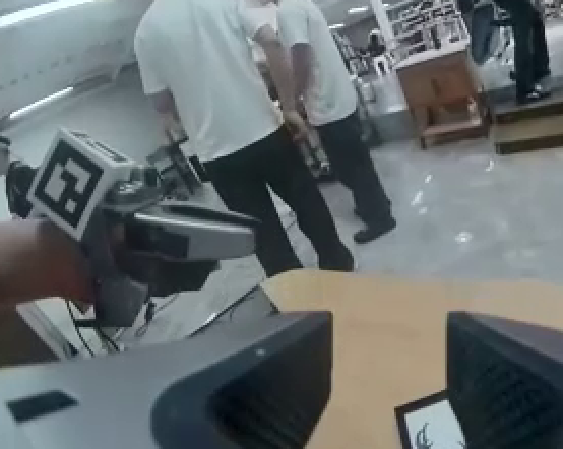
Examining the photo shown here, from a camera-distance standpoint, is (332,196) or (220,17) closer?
(220,17)

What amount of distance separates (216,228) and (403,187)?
2006mm

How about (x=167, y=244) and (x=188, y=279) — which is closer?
(x=167, y=244)

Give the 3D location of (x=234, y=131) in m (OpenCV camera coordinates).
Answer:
(-0.196, -0.360, 1.210)

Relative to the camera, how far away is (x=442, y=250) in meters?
1.350

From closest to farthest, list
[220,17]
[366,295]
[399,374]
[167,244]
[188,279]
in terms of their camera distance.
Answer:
[167,244] < [188,279] < [399,374] < [366,295] < [220,17]

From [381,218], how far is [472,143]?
1151 mm

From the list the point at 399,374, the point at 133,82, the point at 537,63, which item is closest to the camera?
the point at 399,374

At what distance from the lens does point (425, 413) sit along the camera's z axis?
0.434 m

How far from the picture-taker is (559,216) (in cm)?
102.4

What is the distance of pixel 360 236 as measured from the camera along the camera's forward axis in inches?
69.75

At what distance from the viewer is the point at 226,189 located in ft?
4.350

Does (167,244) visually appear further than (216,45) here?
No

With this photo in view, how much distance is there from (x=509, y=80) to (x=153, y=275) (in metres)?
2.987

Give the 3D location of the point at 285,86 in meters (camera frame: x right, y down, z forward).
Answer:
(-0.007, -0.606, 1.290)

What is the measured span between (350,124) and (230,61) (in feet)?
2.161

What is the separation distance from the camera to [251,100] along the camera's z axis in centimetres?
119.0

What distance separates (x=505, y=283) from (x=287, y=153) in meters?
0.998

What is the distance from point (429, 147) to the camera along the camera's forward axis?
235.5cm

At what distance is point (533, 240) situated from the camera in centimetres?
103.9

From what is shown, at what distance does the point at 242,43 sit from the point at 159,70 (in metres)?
0.347

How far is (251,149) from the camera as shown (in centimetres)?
124.3

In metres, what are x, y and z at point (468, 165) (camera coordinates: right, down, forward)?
(1.269, -0.377, 1.796)
